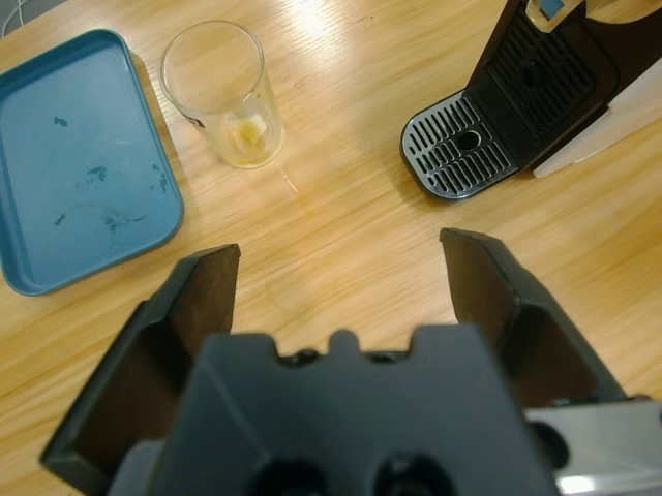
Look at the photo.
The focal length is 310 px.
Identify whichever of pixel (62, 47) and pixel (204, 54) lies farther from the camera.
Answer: pixel (62, 47)
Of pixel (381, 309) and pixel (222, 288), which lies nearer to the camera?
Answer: pixel (222, 288)
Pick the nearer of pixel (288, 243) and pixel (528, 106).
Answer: pixel (528, 106)
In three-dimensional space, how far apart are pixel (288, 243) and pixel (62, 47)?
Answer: 30.2 centimetres
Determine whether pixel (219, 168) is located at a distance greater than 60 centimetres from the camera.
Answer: no
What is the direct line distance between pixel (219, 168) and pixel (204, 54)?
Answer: 8.7 centimetres
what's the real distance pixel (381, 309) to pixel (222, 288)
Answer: 16.9 centimetres
